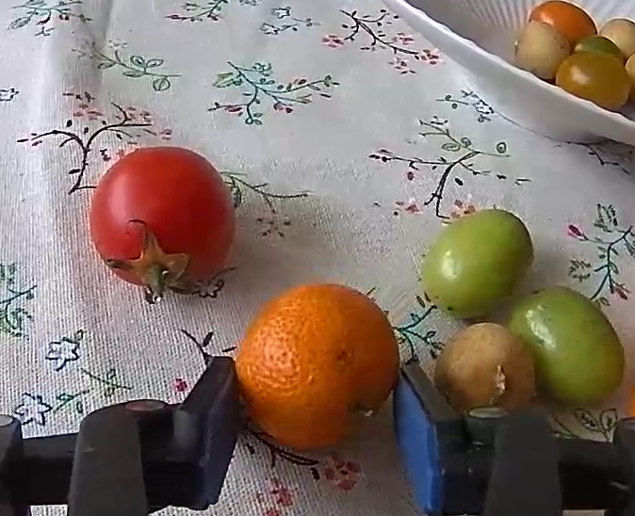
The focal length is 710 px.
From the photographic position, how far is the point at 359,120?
0.260 meters

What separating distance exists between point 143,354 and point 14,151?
9.4cm

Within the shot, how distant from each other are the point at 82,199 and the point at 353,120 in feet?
0.349

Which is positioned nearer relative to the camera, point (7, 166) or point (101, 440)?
point (101, 440)

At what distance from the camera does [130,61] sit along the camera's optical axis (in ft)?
0.880

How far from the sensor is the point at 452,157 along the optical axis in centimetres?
25.0

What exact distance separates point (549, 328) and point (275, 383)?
0.073 meters

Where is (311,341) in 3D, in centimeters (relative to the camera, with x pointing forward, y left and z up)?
(14.3, 0.1, -1.7)

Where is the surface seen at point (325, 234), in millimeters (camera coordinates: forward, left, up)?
(210, -2, 7)

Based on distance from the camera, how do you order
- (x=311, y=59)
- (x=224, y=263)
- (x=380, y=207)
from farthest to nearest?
(x=311, y=59), (x=380, y=207), (x=224, y=263)

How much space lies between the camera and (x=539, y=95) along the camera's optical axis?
0.683ft

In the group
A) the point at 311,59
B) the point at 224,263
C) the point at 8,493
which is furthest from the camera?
the point at 311,59

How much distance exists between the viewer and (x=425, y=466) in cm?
11.0

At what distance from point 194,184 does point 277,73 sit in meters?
0.117

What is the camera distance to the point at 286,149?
9.38 inches

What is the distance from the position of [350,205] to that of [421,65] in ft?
0.373

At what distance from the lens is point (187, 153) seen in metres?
0.182

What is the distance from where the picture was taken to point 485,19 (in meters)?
0.314

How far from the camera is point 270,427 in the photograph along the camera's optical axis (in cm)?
14.6

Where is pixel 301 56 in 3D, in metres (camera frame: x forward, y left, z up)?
(0.289, 0.007, 0.085)

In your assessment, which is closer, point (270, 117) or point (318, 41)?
point (270, 117)

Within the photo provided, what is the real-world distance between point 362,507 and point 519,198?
129 mm

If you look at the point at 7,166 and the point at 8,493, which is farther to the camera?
the point at 7,166
